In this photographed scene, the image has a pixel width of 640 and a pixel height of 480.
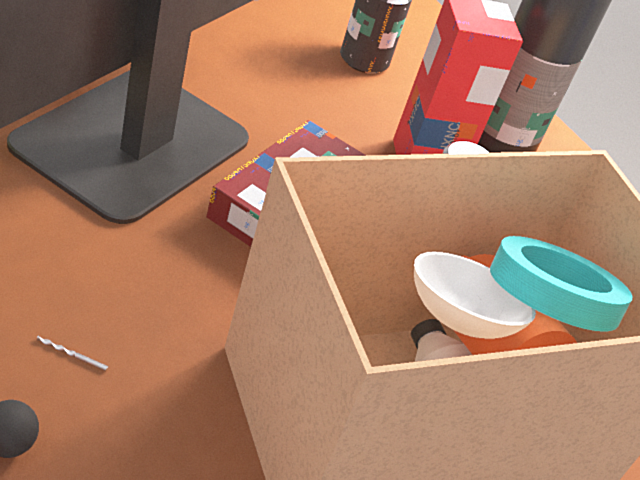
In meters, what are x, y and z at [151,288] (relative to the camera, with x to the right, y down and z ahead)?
(-0.155, 0.044, 0.882)

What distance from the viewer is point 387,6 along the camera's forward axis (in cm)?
116.0

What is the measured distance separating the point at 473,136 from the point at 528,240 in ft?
0.964

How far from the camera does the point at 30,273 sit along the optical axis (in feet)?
2.824

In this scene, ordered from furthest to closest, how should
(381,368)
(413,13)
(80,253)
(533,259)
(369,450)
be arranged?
(413,13), (80,253), (533,259), (369,450), (381,368)

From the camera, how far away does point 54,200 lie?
93.4cm

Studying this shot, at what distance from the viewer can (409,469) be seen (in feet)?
2.256

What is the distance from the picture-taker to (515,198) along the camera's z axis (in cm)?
82.3

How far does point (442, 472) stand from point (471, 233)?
0.224 m

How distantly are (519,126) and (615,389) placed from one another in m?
0.470

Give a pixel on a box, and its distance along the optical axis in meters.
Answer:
(458, 77), 0.999 meters

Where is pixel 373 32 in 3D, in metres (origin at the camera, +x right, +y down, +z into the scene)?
(0.066, -0.256, 1.185)

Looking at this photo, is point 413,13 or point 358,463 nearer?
point 358,463

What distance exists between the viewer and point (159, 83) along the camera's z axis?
3.085ft

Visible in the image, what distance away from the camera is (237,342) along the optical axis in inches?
32.14

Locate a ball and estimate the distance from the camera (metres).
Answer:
(17, 428), 0.702 metres

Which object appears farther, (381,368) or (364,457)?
(364,457)

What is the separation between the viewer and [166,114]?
986 millimetres

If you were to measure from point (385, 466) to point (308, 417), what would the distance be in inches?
2.51
